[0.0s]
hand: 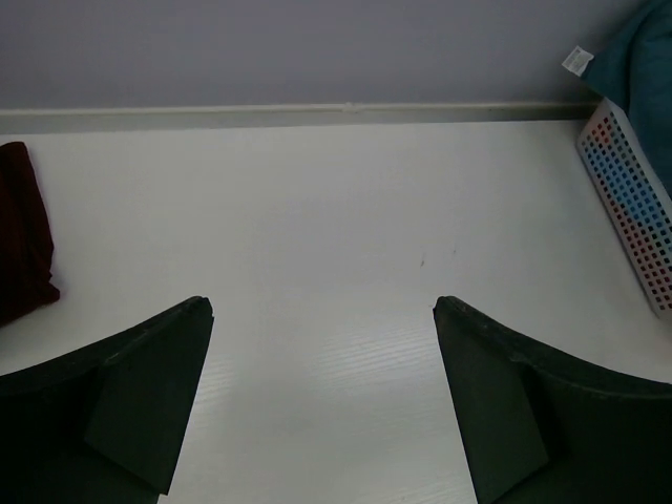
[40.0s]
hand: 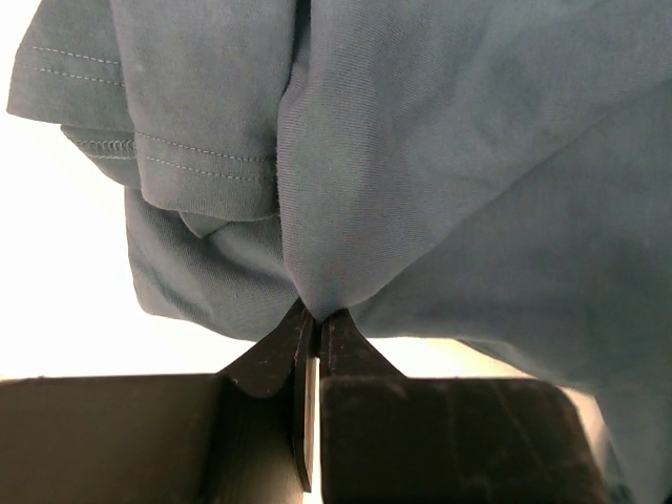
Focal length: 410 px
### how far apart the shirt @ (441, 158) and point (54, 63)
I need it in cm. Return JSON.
{"estimate_cm": 10.9}

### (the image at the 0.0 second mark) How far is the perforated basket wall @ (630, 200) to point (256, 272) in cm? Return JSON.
{"estimate_cm": 46.7}

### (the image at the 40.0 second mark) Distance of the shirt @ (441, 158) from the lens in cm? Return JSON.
{"estimate_cm": 12.4}

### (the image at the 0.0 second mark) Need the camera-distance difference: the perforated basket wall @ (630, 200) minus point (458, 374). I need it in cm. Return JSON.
{"estimate_cm": 38.6}

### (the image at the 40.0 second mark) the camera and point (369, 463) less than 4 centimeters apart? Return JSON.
{"estimate": true}

